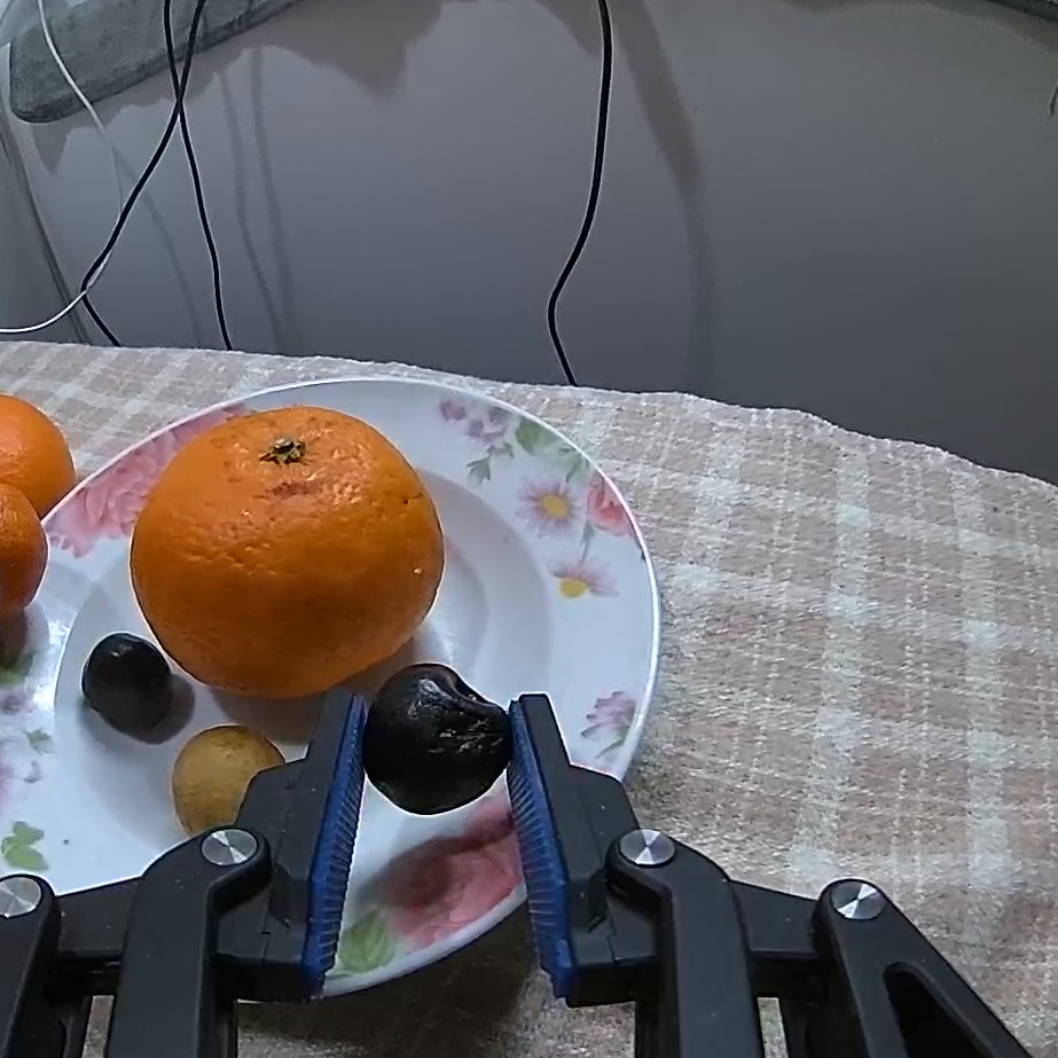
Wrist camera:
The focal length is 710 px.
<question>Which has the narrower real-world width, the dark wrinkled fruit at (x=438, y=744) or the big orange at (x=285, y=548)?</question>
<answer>dark wrinkled fruit</answer>
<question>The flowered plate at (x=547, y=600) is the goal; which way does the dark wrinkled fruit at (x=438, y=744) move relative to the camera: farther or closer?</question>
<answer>farther</answer>
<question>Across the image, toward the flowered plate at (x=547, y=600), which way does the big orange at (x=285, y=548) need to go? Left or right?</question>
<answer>right</answer>
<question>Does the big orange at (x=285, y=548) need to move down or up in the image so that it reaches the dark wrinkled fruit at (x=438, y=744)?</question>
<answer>down</answer>
